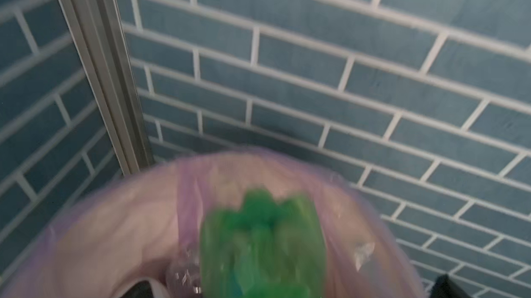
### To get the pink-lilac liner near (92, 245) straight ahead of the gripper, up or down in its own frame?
down

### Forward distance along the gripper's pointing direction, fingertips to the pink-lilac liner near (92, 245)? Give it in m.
approximately 0.095 m

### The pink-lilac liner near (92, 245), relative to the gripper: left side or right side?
left

